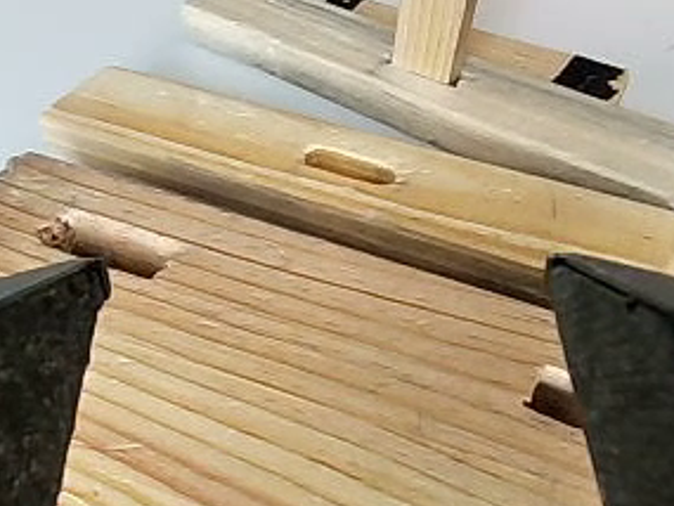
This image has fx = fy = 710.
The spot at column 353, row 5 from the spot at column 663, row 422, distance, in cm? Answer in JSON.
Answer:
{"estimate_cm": 26.8}
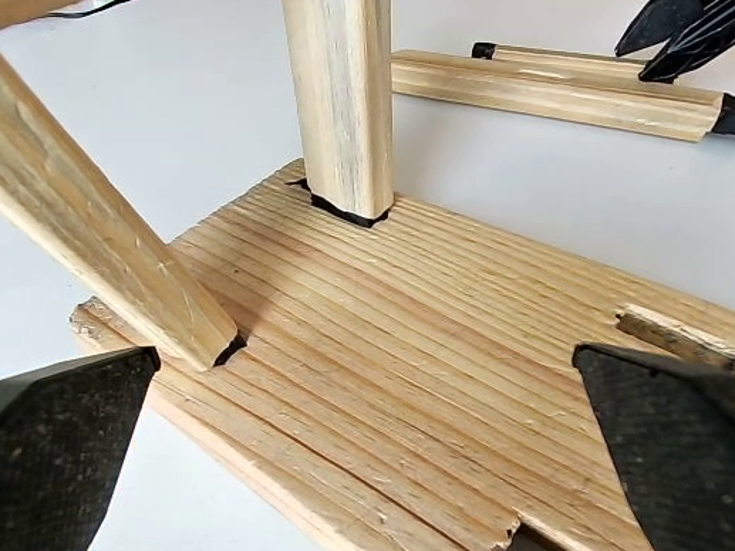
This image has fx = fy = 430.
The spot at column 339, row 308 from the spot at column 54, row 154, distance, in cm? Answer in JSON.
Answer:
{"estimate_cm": 9.4}
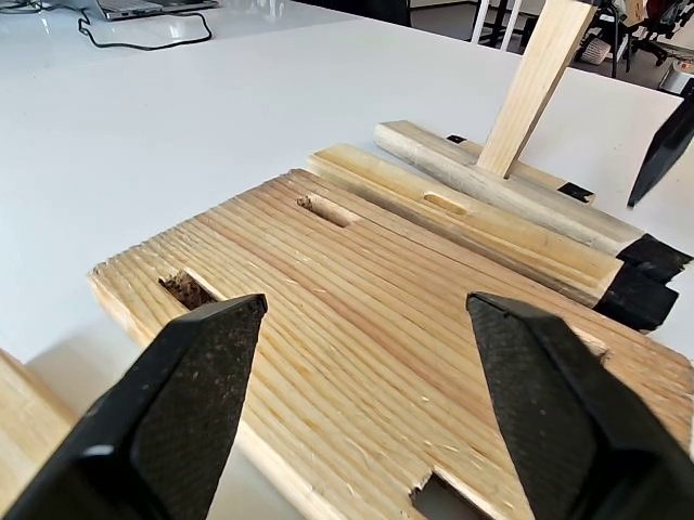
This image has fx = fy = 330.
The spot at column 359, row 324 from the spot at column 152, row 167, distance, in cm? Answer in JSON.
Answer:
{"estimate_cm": 23.0}
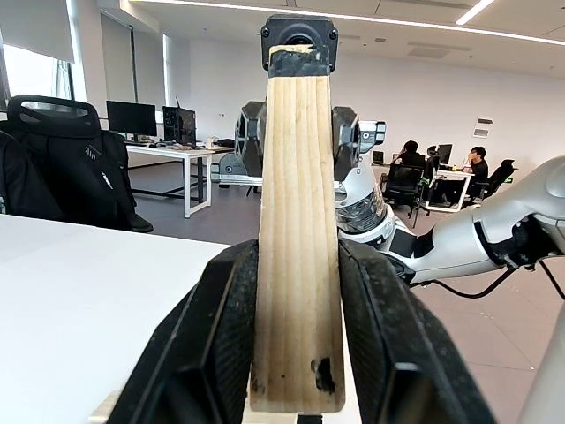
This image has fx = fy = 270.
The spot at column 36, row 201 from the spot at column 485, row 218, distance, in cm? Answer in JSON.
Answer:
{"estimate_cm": 117.0}
